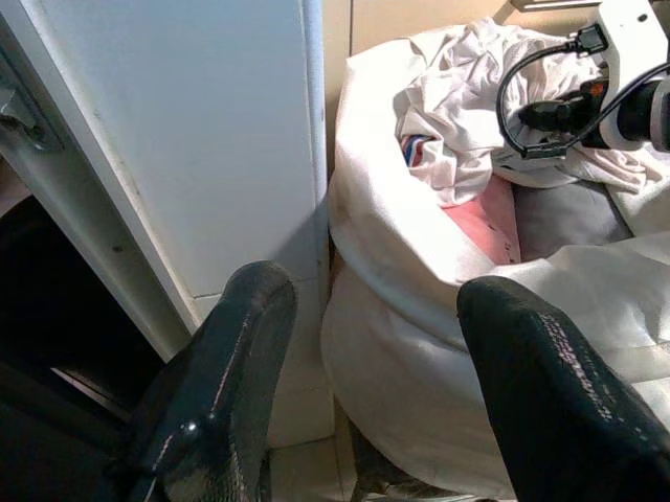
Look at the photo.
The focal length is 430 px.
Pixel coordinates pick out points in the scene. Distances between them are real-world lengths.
the spot at <119, 107> to the spot at <191, 129> dist: 4.1 centimeters
est. distance the spot at <282, 483> to the spot at <270, 99>: 80.7 centimeters
d(the spot at <228, 365>, the spot at <87, 133>): 22.8 centimeters
distance camera to the spot at <119, 107>: 23.4 centimeters
which nearer the spot at <270, 99> vs the spot at <211, 22>: the spot at <211, 22>
the spot at <191, 129> camera depth: 26.1 centimeters
the spot at <282, 483> depth from viewpoint: 84.2 centimeters
